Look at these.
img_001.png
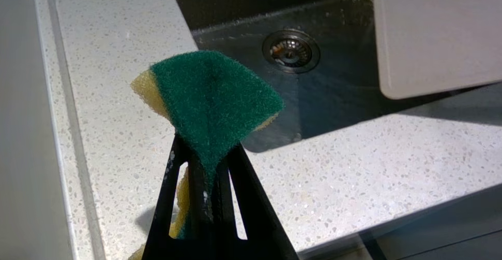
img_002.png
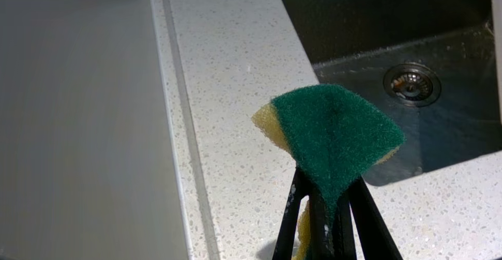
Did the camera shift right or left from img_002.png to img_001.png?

right

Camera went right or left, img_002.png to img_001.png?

right

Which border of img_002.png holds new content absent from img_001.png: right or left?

left

